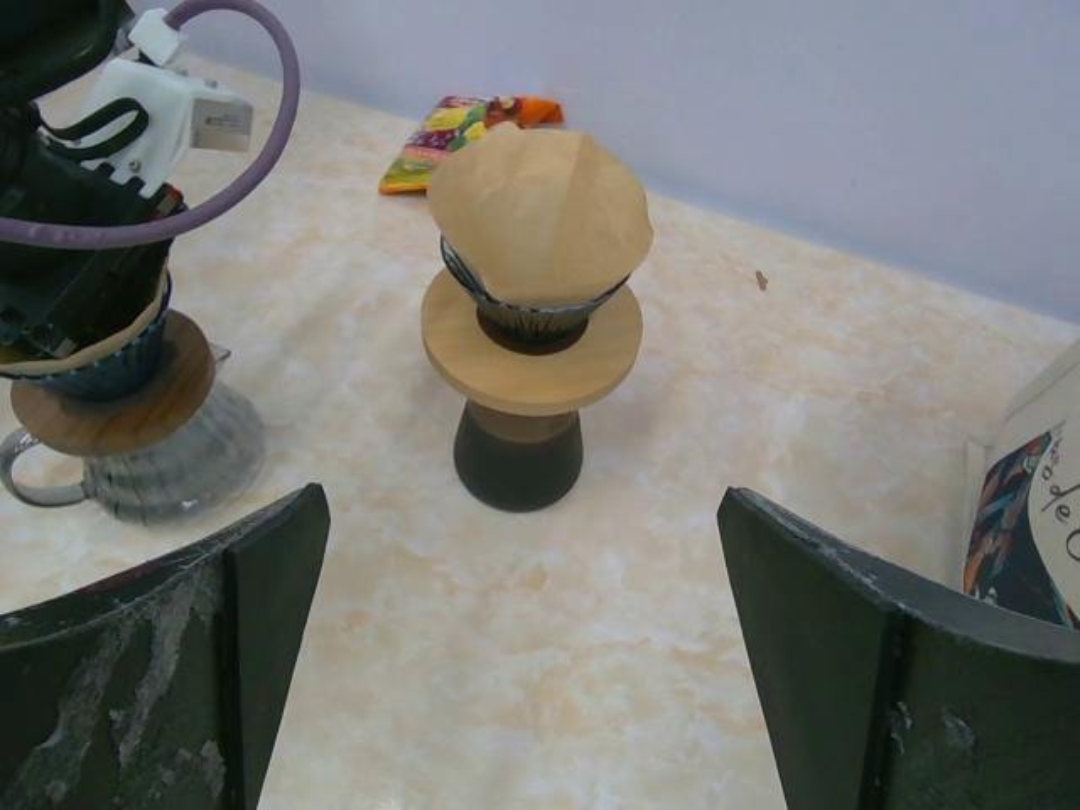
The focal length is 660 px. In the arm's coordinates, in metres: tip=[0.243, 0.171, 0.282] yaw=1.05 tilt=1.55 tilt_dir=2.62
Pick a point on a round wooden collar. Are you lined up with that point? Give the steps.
Round wooden collar: pixel (70, 426)
Where the gripper would land if it went straight down: (498, 756)
Error right in the image ≈ -0.229 m
Error up in the image ≈ 0.129 m
Image right, in the arm's axes = (cos(yaw), sin(yaw)) = (cos(1.05), sin(1.05)) = (0.498, 0.867)
Image up, in the arm's axes = (-sin(yaw), cos(yaw)) = (-0.867, 0.498)
Move = error right * image right + error up * image up = -0.229 * (0.498, 0.867) + 0.129 * (-0.867, 0.498) = (-0.226, -0.134) m
Target = tip + move = (0.243, 0.171) + (-0.226, -0.134) = (0.017, 0.037) m
Length of the move = sqrt((-0.226)^2 + (-0.134)^2) = 0.263 m
Lined up (within 0.02 m)? 0.263 >= 0.02, so no
